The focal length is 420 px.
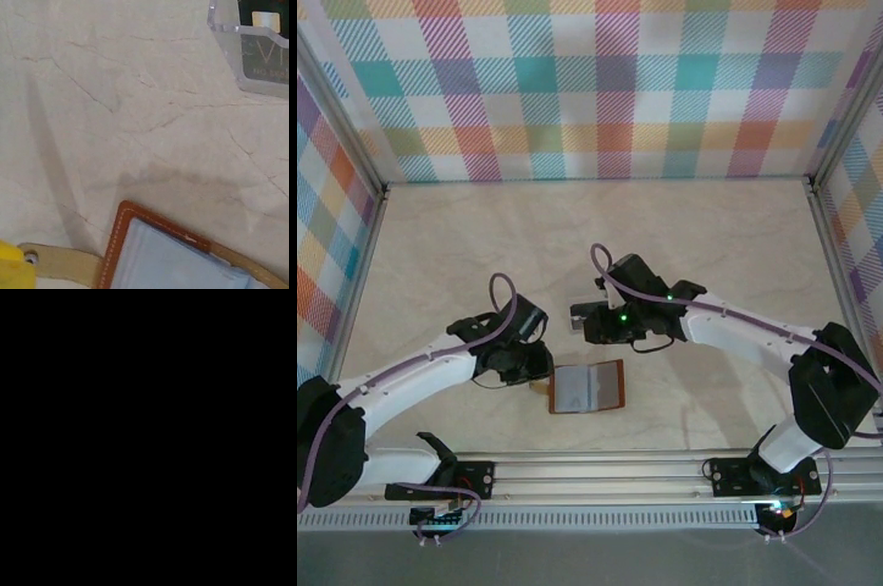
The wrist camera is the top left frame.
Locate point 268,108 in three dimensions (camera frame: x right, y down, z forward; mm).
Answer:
(56, -16, 189)

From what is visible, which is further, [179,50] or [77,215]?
[77,215]

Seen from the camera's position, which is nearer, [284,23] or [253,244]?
[284,23]

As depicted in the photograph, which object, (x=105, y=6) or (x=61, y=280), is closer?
(x=105, y=6)

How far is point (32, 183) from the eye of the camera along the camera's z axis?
27.5cm

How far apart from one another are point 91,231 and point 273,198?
11.3 cm

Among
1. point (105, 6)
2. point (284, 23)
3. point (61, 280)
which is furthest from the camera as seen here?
point (61, 280)

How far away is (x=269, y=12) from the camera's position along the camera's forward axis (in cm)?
15.8

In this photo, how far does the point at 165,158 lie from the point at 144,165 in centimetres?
1.4

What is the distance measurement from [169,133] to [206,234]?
55mm

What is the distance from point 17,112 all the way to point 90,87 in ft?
0.21

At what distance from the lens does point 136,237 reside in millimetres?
216

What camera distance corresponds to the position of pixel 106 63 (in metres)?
0.24

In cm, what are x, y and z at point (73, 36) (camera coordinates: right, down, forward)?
(-4.2, -6.4, 25.4)

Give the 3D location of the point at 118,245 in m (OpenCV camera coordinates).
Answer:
(-0.014, 0.057, 0.230)

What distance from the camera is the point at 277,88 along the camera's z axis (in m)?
0.19

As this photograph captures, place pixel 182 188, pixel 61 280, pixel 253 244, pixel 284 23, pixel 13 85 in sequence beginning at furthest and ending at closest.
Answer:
pixel 13 85
pixel 61 280
pixel 182 188
pixel 253 244
pixel 284 23

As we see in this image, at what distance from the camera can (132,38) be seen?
0.23 metres

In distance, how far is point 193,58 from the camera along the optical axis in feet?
0.69

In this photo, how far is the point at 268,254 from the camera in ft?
0.61

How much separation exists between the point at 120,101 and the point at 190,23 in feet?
0.18

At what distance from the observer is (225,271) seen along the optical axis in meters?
0.18

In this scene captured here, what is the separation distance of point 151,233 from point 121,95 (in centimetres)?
7.8
